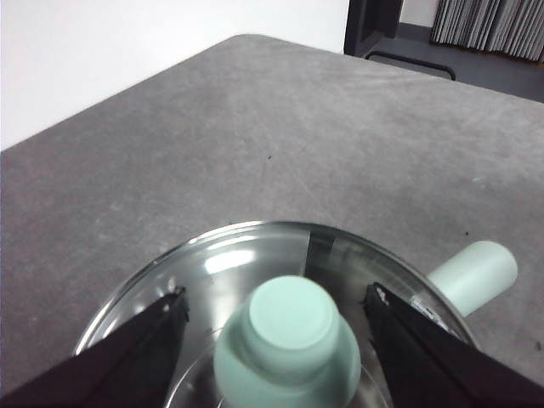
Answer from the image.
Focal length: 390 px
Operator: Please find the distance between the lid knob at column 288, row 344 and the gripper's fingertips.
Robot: My estimate: 0.017 meters.
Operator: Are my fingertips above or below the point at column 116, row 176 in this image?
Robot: In the image, the fingertips are below the point at column 116, row 176.
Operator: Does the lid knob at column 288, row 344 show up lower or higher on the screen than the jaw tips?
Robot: In the image, the lid knob at column 288, row 344 appears lower than the jaw tips.
